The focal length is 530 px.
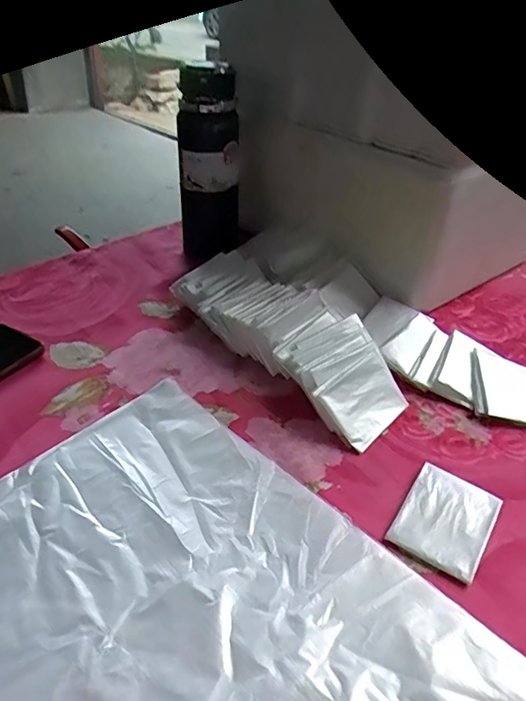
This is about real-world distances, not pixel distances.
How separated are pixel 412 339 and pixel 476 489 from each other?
0.179 metres

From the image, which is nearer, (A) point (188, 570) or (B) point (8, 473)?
(A) point (188, 570)

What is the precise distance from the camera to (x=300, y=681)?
309 millimetres

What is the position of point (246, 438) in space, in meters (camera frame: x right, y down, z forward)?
(-0.015, 0.077, 0.464)

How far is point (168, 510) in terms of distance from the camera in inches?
15.62

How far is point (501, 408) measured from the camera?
490 mm

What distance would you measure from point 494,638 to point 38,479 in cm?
33.7

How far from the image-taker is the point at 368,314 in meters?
0.581

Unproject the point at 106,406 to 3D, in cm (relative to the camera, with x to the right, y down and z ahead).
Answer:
(-14.6, 5.2, 49.5)

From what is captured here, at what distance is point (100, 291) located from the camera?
62.7cm

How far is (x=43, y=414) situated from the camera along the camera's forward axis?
47.6 centimetres

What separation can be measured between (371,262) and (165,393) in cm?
29.7

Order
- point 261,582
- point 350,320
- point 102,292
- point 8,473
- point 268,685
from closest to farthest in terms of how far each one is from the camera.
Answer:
point 268,685, point 261,582, point 8,473, point 350,320, point 102,292

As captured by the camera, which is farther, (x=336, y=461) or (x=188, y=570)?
(x=336, y=461)

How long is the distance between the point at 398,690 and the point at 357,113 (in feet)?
1.728

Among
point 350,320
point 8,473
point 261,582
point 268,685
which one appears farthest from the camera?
point 350,320

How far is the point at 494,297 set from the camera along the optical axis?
2.141ft

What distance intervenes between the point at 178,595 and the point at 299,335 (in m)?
0.265

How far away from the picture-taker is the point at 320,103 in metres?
0.594

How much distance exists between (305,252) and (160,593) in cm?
41.1

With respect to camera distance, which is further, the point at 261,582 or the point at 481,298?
the point at 481,298

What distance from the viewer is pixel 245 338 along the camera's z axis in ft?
1.768

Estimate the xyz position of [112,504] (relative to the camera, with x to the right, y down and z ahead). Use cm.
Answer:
(-11.2, 11.5, 39.6)
